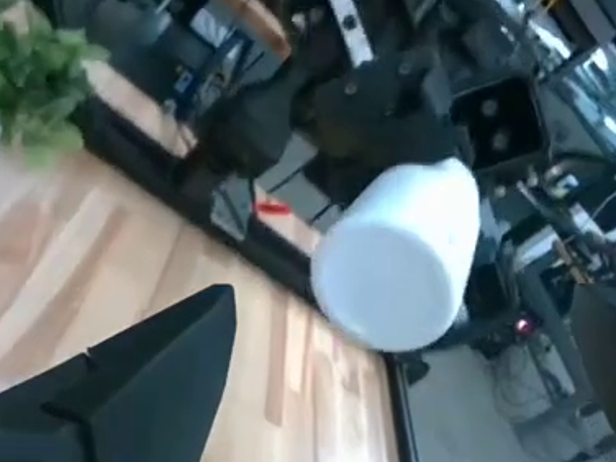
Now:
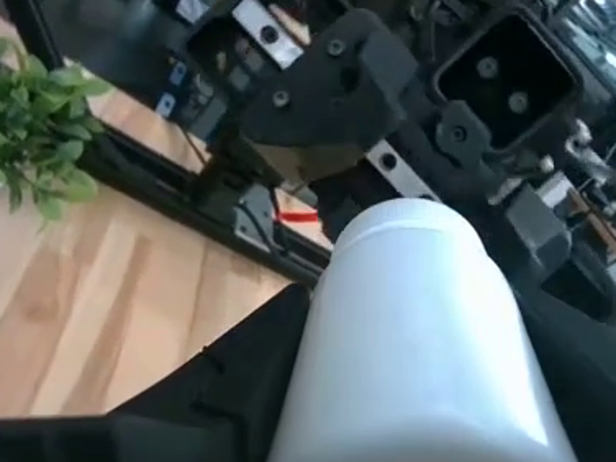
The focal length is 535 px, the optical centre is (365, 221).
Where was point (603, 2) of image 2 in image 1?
[606, 68]
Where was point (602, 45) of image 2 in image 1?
[601, 108]
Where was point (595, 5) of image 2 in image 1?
[598, 70]
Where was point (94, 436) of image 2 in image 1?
on the gripper
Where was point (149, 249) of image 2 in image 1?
[126, 220]
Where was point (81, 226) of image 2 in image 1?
[63, 188]
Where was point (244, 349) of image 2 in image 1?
on the gripper
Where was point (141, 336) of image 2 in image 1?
[105, 293]
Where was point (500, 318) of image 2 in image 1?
moved
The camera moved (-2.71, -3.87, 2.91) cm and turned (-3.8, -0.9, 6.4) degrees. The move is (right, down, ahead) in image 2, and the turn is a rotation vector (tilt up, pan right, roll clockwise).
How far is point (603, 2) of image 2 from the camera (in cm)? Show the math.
In image 1: (606, 68)
Lens distortion: small
With the camera's turn undone = (606, 68) rotated by (3.8, 0.9, -6.4) degrees = (601, 0)
Shift in x = 601 - 603 = -2 px, too small to triangulate
Estimated depth ≈ 445.9 cm
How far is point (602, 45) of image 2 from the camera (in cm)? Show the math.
In image 1: (601, 108)
Lens distortion: small
With the camera's turn undone = (601, 108) rotated by (3.8, 0.9, -6.4) degrees = (599, 43)
Shift in x = 599 - 602 = -3 px, too small to triangulate
Estimated depth ≈ 464.5 cm
